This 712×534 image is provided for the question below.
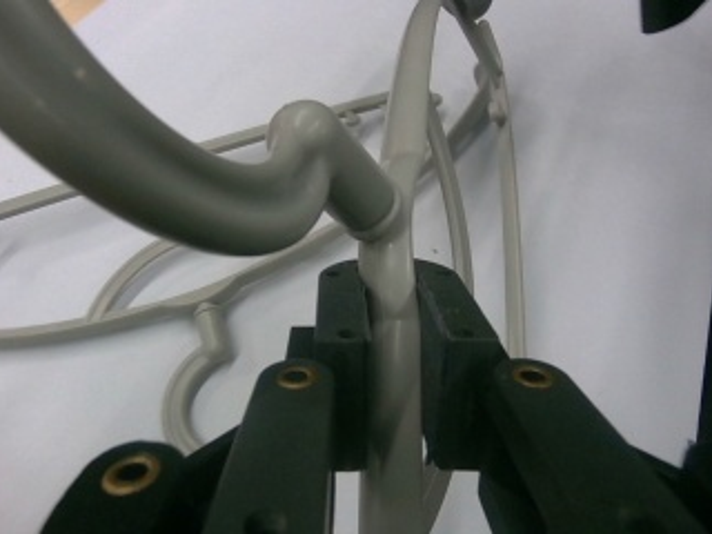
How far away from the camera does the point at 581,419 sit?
6.2 centimetres

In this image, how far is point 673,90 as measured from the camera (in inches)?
12.68

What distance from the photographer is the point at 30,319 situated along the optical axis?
9.97 inches

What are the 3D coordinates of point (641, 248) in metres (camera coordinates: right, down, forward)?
(0.152, -0.010, 0.259)

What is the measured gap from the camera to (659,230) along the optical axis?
10.41 inches

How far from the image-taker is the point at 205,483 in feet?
0.204

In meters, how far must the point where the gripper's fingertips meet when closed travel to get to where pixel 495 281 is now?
0.154

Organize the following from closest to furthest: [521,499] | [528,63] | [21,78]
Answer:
[21,78]
[521,499]
[528,63]

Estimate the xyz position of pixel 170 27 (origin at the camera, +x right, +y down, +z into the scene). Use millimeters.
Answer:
(-155, -199, 396)

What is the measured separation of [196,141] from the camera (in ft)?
1.054

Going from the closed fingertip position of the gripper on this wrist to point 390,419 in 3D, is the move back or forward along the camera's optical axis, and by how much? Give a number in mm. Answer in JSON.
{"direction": "back", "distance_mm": 28}

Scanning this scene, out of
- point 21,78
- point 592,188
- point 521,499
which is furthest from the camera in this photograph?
point 592,188

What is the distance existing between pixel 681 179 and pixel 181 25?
384 millimetres

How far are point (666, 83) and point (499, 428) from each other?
1.155 ft

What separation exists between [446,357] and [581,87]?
0.317 meters

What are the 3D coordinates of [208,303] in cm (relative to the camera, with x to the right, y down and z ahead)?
(-7.5, 1.9, 24.4)

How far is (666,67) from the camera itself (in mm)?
334

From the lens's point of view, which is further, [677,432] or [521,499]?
[677,432]

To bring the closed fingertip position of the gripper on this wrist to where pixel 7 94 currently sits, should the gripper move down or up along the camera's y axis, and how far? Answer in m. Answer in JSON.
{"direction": "up", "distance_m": 0.022}

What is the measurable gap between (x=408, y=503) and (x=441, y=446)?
1.3 cm

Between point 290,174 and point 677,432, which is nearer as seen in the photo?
point 290,174

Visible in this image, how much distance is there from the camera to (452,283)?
98 mm

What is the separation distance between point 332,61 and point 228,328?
0.222 m

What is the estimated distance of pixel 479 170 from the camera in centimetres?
29.5

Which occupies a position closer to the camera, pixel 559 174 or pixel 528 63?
pixel 559 174

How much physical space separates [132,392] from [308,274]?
0.104 meters

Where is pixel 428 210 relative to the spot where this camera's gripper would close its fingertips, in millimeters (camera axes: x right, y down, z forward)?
(35, -40, 166)
